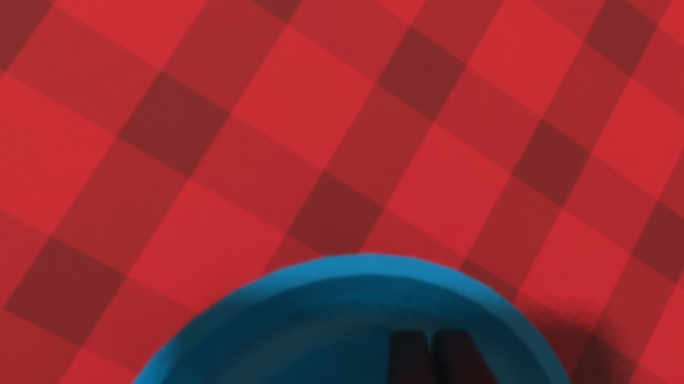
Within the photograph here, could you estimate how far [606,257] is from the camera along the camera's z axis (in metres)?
0.099

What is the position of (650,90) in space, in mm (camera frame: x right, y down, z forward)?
(63, -21, 102)

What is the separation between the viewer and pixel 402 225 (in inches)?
3.60

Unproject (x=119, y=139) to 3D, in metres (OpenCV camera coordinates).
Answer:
(-0.035, -0.008, 0.083)

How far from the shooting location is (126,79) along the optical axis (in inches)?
3.29

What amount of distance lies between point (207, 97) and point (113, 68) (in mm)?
15

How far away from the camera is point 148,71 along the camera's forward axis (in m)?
0.084

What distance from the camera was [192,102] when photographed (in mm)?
85

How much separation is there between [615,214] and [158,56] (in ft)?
0.291

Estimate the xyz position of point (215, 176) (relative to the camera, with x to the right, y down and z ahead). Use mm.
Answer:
(-21, -2, 86)

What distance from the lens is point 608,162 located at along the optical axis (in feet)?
0.326

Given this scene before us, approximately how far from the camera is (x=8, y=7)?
3.18 inches

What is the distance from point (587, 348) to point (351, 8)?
0.256 feet

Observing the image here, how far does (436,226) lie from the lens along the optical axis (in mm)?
93

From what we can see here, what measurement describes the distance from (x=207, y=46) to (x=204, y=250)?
0.033 meters

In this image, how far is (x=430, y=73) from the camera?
9.3 cm

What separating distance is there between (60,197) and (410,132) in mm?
57

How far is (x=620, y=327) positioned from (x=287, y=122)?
2.99 inches
